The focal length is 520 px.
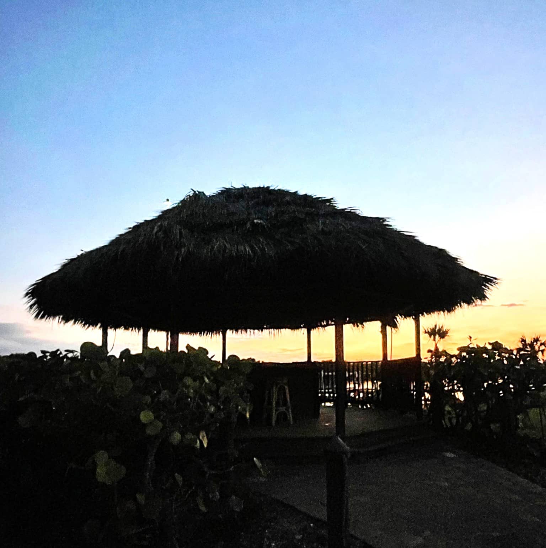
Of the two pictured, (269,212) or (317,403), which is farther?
(317,403)

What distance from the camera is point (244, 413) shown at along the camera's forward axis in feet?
13.8

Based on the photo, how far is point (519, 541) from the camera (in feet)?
13.7

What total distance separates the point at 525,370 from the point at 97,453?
5.96m

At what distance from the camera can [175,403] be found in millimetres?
3635

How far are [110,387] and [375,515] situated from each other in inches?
102

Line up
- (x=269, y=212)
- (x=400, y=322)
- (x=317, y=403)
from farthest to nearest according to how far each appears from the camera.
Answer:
1. (x=400, y=322)
2. (x=317, y=403)
3. (x=269, y=212)

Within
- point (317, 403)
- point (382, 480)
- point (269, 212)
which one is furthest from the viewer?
point (317, 403)

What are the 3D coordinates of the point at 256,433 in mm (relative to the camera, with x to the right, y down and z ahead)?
(-230, 2171, 7133)

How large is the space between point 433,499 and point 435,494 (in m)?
0.17

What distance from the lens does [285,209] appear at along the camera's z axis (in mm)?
8031

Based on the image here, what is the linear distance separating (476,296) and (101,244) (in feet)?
21.0

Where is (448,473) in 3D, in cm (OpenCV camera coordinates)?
(201, 228, 598)

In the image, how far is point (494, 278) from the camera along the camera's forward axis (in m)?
10.1

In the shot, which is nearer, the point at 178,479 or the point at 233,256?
the point at 178,479

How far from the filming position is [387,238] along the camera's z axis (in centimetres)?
718

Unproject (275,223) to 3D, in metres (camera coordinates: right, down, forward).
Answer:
(0.04, -0.71, 7.47)

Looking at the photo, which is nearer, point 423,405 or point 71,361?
point 71,361

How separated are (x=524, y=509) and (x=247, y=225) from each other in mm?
4669

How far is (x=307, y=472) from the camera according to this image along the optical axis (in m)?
5.92

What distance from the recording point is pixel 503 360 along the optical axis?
24.2ft

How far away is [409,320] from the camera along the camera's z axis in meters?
11.2

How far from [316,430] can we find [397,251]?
9.38 feet
